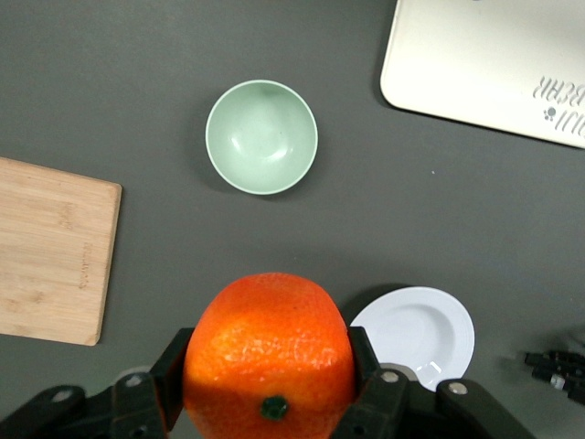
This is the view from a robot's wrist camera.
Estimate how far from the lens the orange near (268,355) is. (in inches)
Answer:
Approx. 4.5 in.
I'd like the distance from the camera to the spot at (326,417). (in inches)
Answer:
Approx. 4.6 in.
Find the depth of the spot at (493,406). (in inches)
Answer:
Approx. 3.8 in.
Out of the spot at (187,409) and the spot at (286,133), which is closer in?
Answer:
The spot at (187,409).
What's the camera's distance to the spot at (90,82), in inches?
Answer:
Approx. 17.2 in.
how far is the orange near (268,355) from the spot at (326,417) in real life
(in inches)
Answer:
Approx. 1.2 in.
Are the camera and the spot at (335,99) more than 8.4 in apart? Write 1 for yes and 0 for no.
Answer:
1
